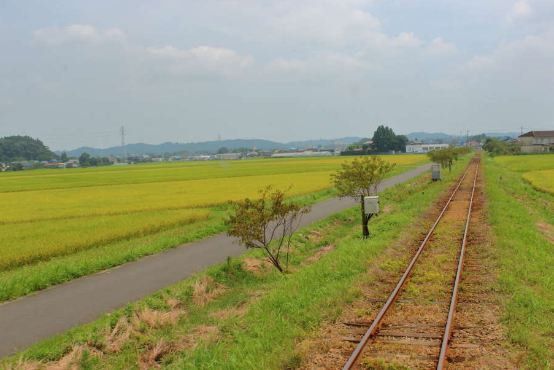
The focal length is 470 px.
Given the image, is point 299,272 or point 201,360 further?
point 299,272

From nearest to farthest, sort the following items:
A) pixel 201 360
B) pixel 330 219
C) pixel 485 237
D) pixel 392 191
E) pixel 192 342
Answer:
pixel 201 360, pixel 192 342, pixel 485 237, pixel 330 219, pixel 392 191

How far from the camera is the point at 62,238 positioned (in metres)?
18.5

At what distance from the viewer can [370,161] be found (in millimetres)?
20373

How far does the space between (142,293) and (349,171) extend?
34.8 ft

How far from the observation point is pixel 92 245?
1761 cm

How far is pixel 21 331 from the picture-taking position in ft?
30.3

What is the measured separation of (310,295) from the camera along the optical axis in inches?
385

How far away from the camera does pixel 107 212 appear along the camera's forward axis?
2667 cm

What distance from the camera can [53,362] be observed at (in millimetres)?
7655

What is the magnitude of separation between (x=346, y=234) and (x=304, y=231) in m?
1.82

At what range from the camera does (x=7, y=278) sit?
13.0m

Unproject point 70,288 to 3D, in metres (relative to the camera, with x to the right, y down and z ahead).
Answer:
(-5.41, 2.71, 12.15)

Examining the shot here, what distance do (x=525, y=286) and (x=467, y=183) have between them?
100 feet

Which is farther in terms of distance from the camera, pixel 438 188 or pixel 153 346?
pixel 438 188

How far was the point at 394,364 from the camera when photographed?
6.48 metres

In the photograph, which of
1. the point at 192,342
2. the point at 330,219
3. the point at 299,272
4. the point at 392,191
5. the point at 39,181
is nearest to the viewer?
the point at 192,342

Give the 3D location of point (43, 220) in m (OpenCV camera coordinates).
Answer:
(-12.50, 1.90, 24.84)

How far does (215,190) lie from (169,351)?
3288 centimetres

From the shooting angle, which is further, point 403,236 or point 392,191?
point 392,191

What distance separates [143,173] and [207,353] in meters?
74.9

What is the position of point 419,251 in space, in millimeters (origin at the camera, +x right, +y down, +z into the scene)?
(4081, 1891, 13575)

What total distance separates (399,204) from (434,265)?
51.1ft
